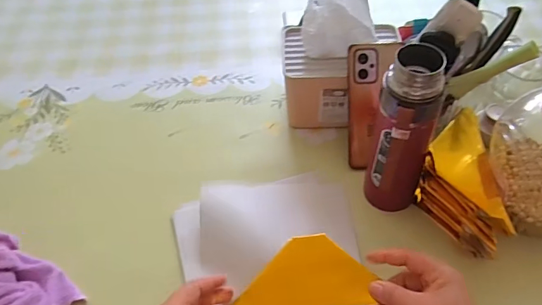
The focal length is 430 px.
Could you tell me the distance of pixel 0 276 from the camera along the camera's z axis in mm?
471

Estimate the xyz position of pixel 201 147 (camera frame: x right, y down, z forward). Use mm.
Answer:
(-100, -6, 645)

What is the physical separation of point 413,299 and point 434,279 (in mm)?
32

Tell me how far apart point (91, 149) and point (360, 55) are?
40.2 cm

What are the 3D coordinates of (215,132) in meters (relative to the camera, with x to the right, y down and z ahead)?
(-0.079, -0.028, 0.651)

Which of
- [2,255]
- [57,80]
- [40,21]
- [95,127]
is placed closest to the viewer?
[2,255]

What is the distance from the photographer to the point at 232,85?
715mm

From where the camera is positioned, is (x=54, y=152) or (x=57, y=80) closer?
(x=54, y=152)

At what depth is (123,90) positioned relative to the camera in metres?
0.721

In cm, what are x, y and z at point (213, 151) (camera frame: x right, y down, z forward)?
(-8.1, -0.1, 64.1)

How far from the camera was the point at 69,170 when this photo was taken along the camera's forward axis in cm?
62.7

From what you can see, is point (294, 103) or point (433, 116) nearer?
point (433, 116)

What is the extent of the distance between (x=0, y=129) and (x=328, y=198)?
0.500 meters

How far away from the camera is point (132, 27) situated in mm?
831

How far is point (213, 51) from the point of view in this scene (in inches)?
30.47

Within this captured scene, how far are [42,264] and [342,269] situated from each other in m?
0.341

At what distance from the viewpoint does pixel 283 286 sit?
0.445m

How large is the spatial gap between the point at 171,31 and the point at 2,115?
11.88 inches

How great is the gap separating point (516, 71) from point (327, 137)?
0.305m

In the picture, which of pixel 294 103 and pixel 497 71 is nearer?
pixel 497 71

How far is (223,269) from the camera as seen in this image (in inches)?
20.49

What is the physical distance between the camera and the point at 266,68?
731 millimetres

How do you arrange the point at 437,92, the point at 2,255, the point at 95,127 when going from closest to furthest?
the point at 437,92 < the point at 2,255 < the point at 95,127
